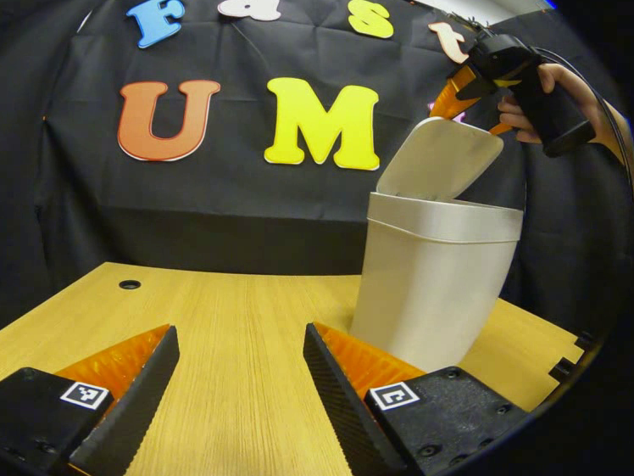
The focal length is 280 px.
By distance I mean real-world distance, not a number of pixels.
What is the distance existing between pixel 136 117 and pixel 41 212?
1.328ft

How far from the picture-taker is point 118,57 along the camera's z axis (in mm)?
459

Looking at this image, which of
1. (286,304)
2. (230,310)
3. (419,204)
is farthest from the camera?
(286,304)

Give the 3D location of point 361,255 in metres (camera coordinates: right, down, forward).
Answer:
(0.129, 0.058, 0.769)

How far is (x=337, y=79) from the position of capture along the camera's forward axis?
0.685 metres

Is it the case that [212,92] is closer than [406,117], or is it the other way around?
[212,92]

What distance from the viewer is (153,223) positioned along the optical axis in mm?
596

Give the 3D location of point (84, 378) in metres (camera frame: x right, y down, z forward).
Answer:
(-0.083, 0.067, 0.063)

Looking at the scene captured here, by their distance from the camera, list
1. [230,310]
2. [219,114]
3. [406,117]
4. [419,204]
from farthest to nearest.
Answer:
[406,117], [219,114], [230,310], [419,204]

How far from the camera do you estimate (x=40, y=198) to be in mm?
422

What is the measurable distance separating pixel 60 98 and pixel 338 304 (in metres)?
0.950

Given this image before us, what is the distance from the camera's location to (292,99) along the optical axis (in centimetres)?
65.4

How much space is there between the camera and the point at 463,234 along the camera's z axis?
256mm

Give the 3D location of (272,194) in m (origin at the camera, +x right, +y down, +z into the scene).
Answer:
(-0.112, -0.125, 0.676)

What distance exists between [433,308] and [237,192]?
54.3 cm

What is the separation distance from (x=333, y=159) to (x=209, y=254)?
1.457 ft

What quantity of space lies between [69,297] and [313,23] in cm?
109.0

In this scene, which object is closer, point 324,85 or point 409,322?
point 409,322

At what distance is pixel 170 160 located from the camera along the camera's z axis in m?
0.586

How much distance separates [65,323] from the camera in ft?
0.889

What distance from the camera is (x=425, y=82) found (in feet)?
2.440

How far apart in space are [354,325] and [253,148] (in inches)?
20.79
